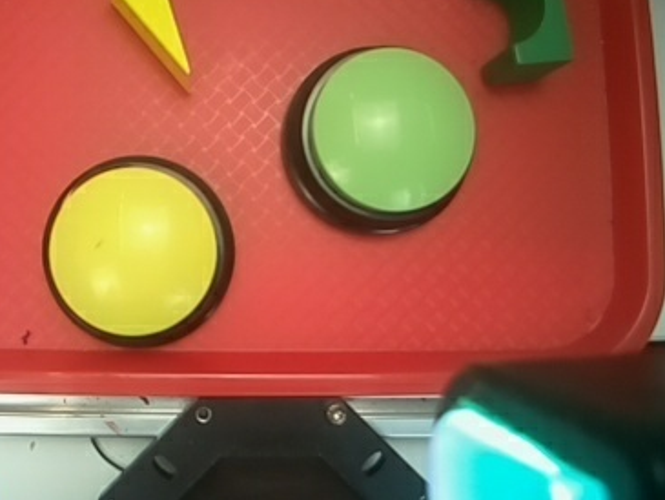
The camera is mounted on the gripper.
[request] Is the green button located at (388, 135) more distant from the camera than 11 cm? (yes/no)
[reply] Yes
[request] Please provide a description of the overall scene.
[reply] A red textured tray holds two domed push buttons with dark bases, one yellow and one green, while parts of a yellow piece and a green piece are visible near the top edge. Below the tray are a metal rail and a black bracket with screws, and a dark object with a glowing cyan area occupies the lower right corner.
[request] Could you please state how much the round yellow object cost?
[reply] The photo does not show its price, so I cannot tell.
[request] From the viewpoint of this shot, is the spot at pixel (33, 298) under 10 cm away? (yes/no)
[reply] No
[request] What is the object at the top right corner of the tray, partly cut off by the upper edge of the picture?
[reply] It is a green block with a curved cutout.
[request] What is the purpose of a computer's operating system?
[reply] An operating system manages a computer's hardware and provides services to the programs that run on it.
